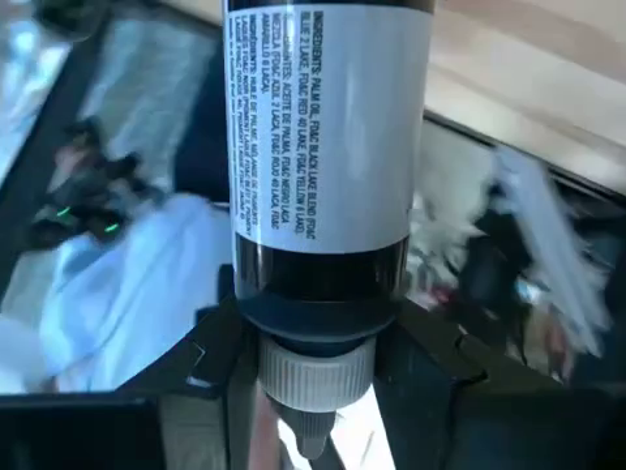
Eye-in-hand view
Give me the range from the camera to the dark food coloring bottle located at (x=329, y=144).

roughly 6.7 centimetres

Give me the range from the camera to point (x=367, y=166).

roughly 6.9 centimetres

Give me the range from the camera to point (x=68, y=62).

roughly 185.3 centimetres

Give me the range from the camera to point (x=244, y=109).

roughly 7.0 centimetres

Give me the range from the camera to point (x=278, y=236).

roughly 7.3 centimetres

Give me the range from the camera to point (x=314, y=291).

roughly 7.4 centimetres

